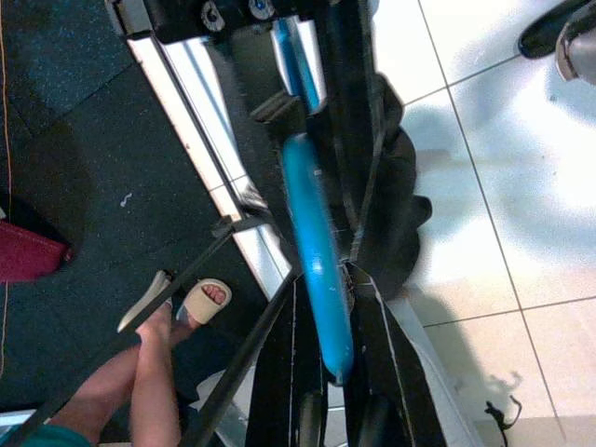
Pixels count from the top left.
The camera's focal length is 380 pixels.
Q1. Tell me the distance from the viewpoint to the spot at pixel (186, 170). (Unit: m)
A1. 0.963 meters

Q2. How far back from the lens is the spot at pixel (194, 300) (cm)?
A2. 109.5 centimeters

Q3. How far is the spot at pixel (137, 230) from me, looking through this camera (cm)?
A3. 110.0 centimeters

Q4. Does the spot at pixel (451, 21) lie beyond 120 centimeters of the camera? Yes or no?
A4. No

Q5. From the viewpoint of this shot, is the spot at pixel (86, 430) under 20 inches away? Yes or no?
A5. No

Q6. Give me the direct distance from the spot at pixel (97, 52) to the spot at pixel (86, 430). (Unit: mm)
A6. 852 millimeters

